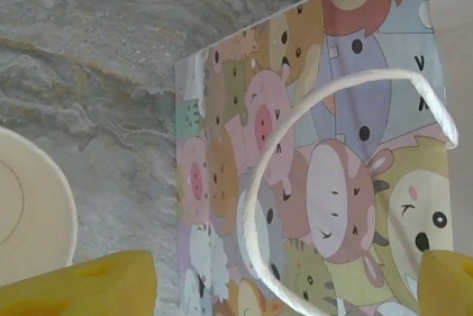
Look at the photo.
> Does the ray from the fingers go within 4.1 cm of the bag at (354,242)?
no
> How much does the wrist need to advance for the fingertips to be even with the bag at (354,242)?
0.074 m or so.
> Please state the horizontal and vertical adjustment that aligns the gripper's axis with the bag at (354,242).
It's 0.029 m to the right and 0.058 m down.
